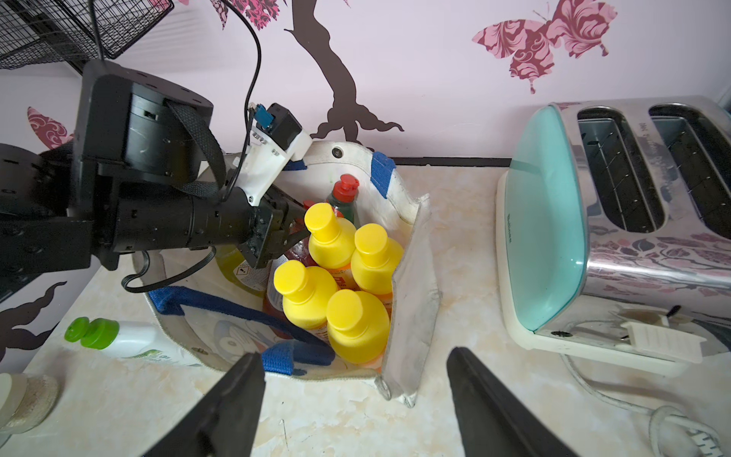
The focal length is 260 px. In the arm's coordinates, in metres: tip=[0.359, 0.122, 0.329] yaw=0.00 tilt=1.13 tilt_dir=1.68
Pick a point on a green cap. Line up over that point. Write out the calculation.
Green cap: pixel (97, 332)
Going straight down, the gripper lands at: (386, 391)
Gap right in the picture ≈ -0.336 m
Gap up in the picture ≈ 0.062 m
Picture right, in the arm's axes = (cos(yaw), sin(yaw)) = (cos(0.00), sin(0.00)) = (1.000, 0.000)
Picture up, in the arm's axes = (-sin(yaw), cos(yaw)) = (0.000, 1.000)
Move = gap right · picture right + gap up · picture up = -0.336 · (1.000, 0.000) + 0.062 · (0.000, 1.000) = (-0.336, 0.062) m
New position = tip + move = (0.359, 0.122) + (-0.336, 0.062) = (0.023, 0.184) m
Length of the move = √((-0.336)² + 0.062²) = 0.342 m
Lined up to begin with (within 0.02 m)? 0.342 ≥ 0.02, so no
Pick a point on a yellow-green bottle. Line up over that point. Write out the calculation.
Yellow-green bottle: pixel (379, 253)
Going straight down, the gripper lands at: (386, 391)
Gap right in the picture ≈ 0.001 m
Gap up in the picture ≈ 0.088 m
Picture right, in the arm's axes = (cos(yaw), sin(yaw)) = (cos(0.00), sin(0.00)) = (1.000, 0.000)
Picture up, in the arm's axes = (-sin(yaw), cos(yaw)) = (0.000, 1.000)
Move = gap right · picture right + gap up · picture up = 0.001 · (1.000, 0.000) + 0.088 · (0.000, 1.000) = (0.001, 0.088) m
New position = tip + move = (0.359, 0.122) + (0.001, 0.088) = (0.360, 0.210) m
Length of the move = √(0.001² + 0.088²) = 0.088 m
Lined up to begin with (within 0.02 m)? 0.088 ≥ 0.02, so no
